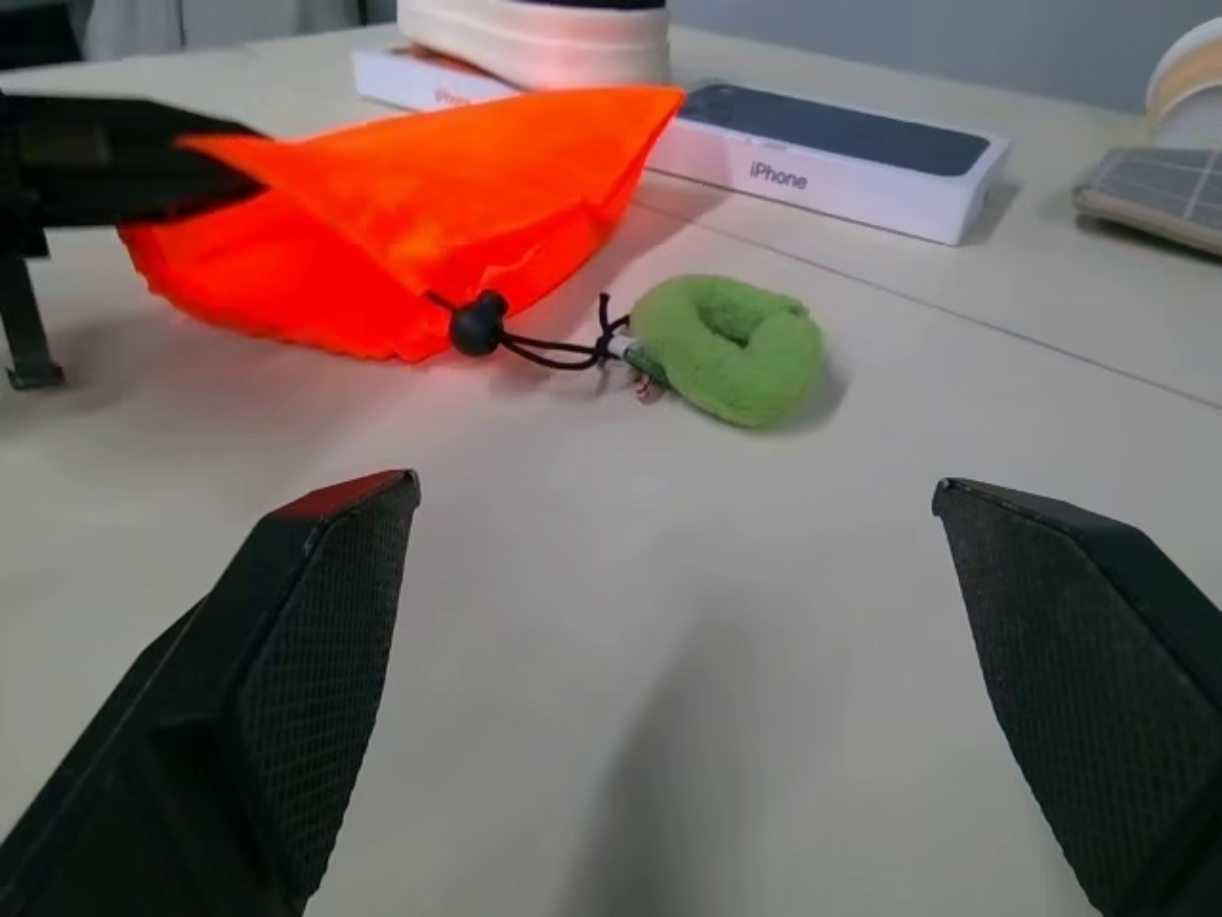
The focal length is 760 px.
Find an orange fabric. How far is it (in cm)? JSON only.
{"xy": [461, 201], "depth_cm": 24.7}
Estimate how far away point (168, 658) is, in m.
0.060
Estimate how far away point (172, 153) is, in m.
0.208
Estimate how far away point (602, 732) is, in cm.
13.9
